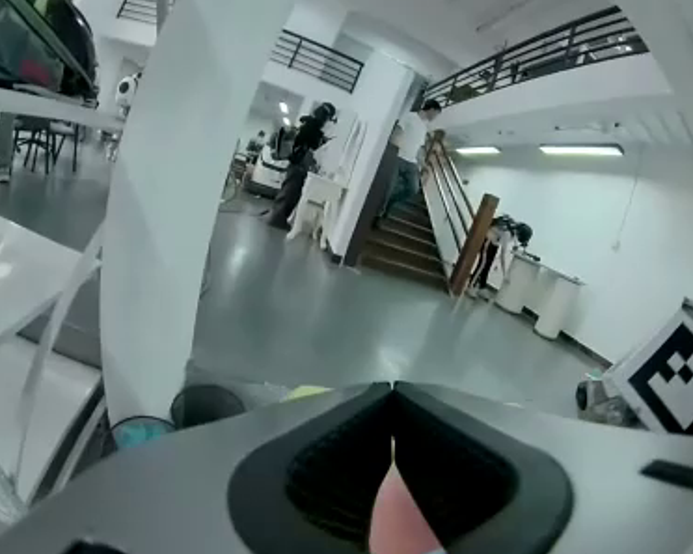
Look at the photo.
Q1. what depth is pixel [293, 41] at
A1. It's about 4.82 metres away.

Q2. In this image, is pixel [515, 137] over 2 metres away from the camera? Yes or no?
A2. Yes.

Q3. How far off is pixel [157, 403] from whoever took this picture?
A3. That's 0.76 metres.

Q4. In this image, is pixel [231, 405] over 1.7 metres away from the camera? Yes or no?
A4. No.

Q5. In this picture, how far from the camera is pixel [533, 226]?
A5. Pixel [533, 226] sits about 3.31 metres away.

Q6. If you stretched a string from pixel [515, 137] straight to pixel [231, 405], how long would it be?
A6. Close to 4.71 metres.

